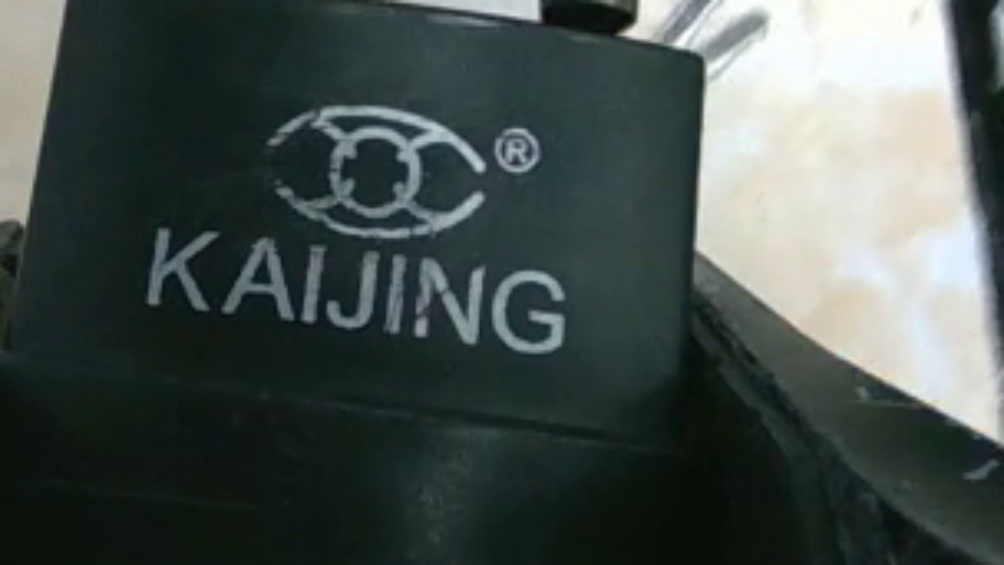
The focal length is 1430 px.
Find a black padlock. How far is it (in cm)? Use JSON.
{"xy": [325, 404], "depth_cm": 10.1}
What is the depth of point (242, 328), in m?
0.104
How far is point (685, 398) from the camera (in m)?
0.110
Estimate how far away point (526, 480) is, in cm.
10.0
